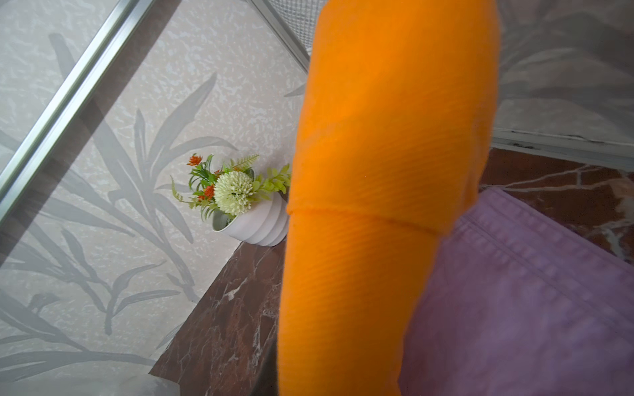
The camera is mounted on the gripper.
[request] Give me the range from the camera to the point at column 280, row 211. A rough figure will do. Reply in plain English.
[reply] The depth of the point at column 280, row 211 is 42 cm.
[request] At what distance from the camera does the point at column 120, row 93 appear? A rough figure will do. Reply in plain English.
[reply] The camera's distance to the point at column 120, row 93 comes out to 38 cm.
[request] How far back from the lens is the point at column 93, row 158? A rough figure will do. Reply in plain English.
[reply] The point at column 93, row 158 lies at roughly 40 cm from the camera.
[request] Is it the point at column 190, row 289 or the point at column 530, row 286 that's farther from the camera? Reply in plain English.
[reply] Depth comparison of the point at column 190, row 289 and the point at column 530, row 286: the farther is the point at column 190, row 289.
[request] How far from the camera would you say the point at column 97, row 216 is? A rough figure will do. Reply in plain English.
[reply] The camera depth at the point at column 97, row 216 is 43 cm.
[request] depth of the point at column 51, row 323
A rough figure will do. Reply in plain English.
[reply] The distance between the lens and the point at column 51, row 323 is 45 cm.
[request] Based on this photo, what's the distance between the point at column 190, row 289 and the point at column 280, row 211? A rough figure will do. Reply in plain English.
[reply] The distance from the point at column 190, row 289 to the point at column 280, row 211 is 35 cm.
